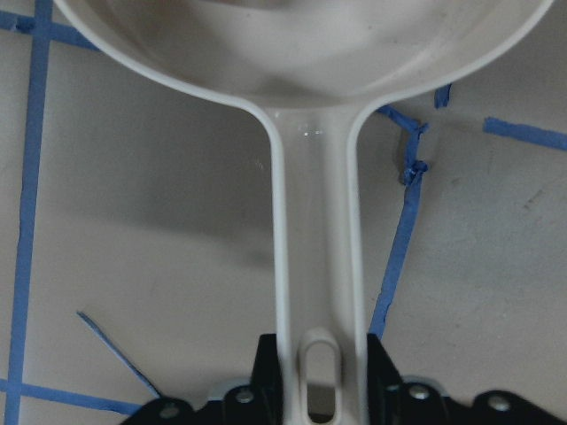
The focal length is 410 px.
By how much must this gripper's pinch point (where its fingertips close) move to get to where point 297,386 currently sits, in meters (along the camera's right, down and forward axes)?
(-0.009, 0.000, -0.023)

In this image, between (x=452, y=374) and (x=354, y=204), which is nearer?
(x=354, y=204)

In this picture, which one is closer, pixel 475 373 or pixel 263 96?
pixel 263 96

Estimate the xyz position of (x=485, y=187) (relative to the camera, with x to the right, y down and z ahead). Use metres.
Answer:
(0.126, -0.017, 0.259)

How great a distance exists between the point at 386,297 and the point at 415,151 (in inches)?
3.80

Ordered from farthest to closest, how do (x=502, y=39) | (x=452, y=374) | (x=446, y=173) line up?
(x=452, y=374), (x=446, y=173), (x=502, y=39)

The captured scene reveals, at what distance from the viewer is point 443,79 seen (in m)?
0.163

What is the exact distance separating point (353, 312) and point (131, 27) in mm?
154

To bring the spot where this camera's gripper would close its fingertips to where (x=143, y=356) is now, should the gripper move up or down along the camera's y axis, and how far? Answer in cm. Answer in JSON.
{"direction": "down", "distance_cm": 3.9}

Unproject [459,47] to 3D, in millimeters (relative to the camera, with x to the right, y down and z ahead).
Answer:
(77, -74, 183)

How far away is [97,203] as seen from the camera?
10.14 inches

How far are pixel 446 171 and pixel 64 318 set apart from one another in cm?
26.6

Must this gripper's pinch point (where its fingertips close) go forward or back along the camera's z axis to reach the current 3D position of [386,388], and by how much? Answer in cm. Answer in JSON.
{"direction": "back", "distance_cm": 4.3}

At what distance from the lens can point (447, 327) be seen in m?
0.278

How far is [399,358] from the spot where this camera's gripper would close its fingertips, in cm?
14.4

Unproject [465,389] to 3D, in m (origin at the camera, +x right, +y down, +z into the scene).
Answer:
(0.126, 0.123, 0.287)

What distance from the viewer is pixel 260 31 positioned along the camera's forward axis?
0.203m

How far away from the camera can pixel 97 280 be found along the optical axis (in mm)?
267

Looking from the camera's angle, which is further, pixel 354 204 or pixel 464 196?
pixel 464 196

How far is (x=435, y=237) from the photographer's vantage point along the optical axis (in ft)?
0.870

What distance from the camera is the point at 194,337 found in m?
0.276

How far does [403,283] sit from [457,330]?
0.169ft

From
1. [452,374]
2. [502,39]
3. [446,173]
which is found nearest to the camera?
[502,39]

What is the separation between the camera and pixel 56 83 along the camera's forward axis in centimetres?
24.3

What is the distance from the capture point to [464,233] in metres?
0.265

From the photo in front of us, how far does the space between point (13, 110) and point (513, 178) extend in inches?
12.17

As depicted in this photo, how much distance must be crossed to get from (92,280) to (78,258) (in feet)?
0.054
